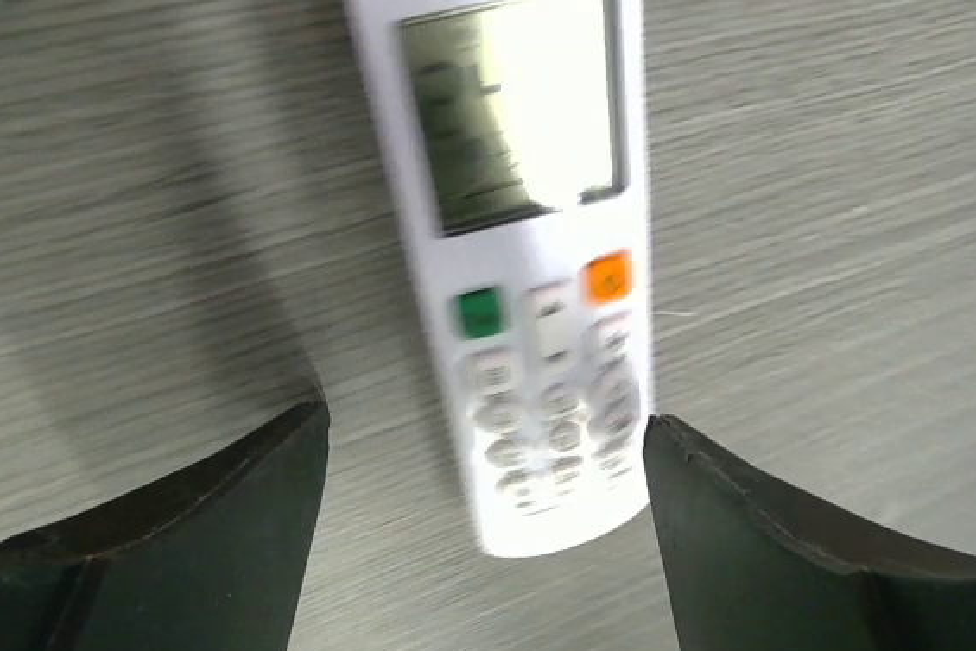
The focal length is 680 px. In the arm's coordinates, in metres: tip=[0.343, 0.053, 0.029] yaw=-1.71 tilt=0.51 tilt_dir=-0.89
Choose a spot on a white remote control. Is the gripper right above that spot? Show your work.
White remote control: pixel (500, 37)
Spot straight below the gripper: (484, 424)
Error right in the image ≈ 0.001 m
Error up in the image ≈ 0.079 m
Image right, in the arm's axes = (cos(yaw), sin(yaw)) = (cos(-1.71), sin(-1.71)) = (-0.139, -0.990)
Image up, in the arm's axes = (-sin(yaw), cos(yaw)) = (0.990, -0.139)
Move = error right × image right + error up × image up = 0.001 × (-0.139, -0.990) + 0.079 × (0.990, -0.139) = (0.078, -0.012) m
New position = tip + move = (0.343, 0.053) + (0.078, -0.012) = (0.421, 0.041) m
Length of the move = √(0.078² + (-0.012)²) = 0.079 m
Lined up (within 0.02 m)? 0.079 ≥ 0.02, so no
